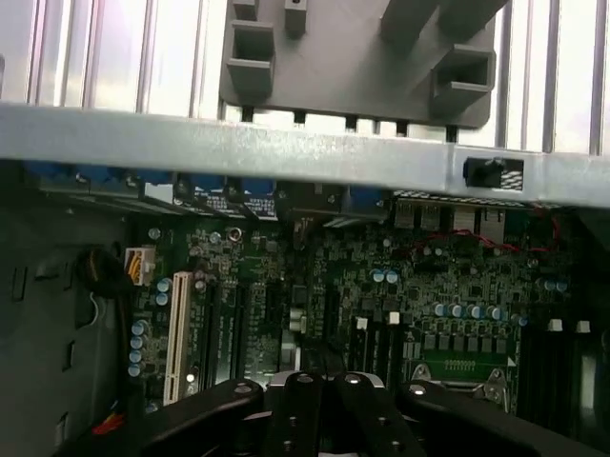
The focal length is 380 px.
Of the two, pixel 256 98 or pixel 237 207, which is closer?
pixel 237 207

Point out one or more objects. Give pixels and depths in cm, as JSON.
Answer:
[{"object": "motherboard", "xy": [429, 286], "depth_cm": 26.7}]

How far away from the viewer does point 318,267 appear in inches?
10.39

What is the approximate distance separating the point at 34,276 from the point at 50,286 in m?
0.013

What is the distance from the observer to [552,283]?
0.266 metres

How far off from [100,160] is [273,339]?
0.180 metres

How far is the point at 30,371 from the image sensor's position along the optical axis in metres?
0.167

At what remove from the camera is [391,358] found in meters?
0.262

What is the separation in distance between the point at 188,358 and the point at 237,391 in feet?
0.559

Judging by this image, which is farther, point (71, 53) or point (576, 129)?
point (576, 129)

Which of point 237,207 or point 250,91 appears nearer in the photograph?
point 237,207

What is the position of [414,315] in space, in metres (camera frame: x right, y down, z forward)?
(0.078, 0.059, 0.265)

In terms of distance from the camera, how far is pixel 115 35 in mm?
280

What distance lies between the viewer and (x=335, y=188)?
0.152m

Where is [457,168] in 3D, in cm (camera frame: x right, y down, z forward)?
(4.8, -2.0, 11.8)

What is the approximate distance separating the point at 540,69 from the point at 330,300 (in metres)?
0.252

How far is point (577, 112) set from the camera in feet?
0.980

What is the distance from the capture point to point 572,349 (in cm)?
26.6
